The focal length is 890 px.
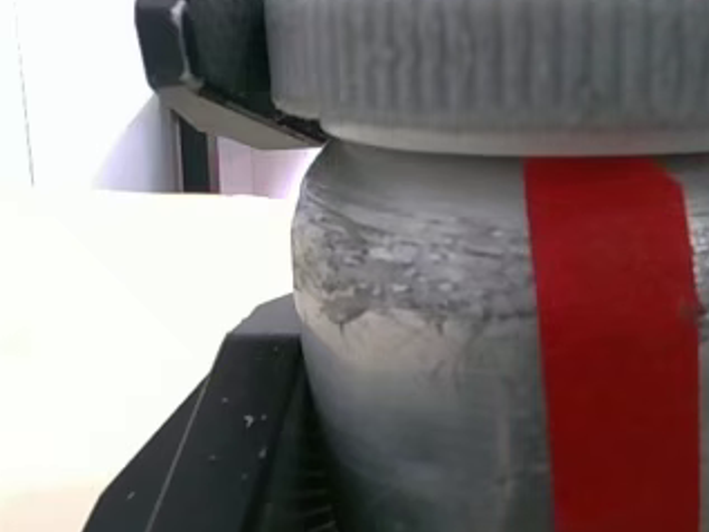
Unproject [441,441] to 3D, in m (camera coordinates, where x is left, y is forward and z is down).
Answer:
(-0.006, 0.061, 0.012)

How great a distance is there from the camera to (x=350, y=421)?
6.8cm

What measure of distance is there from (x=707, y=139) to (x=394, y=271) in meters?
0.023

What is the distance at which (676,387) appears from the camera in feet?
0.181

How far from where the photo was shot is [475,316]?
0.189ft

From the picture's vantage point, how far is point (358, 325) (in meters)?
0.063

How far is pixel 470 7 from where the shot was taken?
5.5 cm

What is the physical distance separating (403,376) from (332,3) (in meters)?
0.026

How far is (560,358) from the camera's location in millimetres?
56

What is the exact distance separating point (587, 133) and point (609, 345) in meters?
0.014

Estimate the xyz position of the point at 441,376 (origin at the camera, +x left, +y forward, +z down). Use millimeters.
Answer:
(-6, 60, 8)

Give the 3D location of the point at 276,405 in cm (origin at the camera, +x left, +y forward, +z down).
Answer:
(0.6, 7.0, 1.1)

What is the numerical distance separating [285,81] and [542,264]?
24 mm

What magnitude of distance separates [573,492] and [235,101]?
0.039 m

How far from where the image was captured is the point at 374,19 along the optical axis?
0.058 meters

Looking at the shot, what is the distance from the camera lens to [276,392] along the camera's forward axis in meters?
0.071

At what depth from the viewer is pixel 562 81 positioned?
0.054 metres
